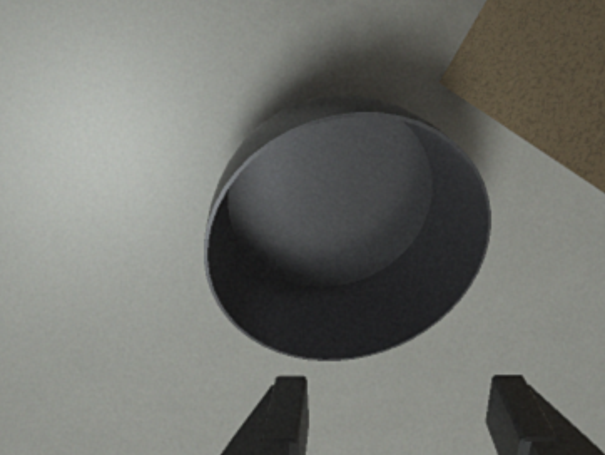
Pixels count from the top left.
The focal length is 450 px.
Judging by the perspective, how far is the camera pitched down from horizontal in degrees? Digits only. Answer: 59
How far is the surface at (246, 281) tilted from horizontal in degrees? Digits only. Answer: 79
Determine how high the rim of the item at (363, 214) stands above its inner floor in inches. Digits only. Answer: 2.0
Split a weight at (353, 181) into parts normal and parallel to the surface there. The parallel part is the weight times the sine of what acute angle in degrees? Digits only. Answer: 0
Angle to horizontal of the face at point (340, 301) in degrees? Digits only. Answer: 76
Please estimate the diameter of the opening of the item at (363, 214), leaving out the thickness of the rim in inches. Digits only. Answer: 4.7
